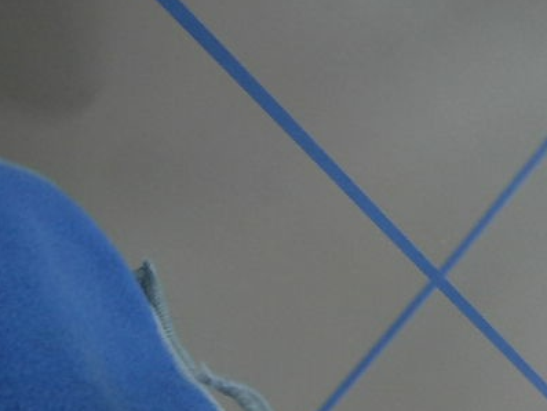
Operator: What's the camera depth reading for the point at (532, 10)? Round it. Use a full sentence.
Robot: Along the camera's viewing axis, the point at (532, 10) is 49 cm out.
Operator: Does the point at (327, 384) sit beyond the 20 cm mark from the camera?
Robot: Yes.
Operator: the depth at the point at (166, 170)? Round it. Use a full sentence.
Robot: From where the picture was taken, the point at (166, 170) is about 41 cm away.
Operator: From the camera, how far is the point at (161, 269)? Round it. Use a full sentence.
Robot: The z-distance from the camera to the point at (161, 269) is 43 cm.
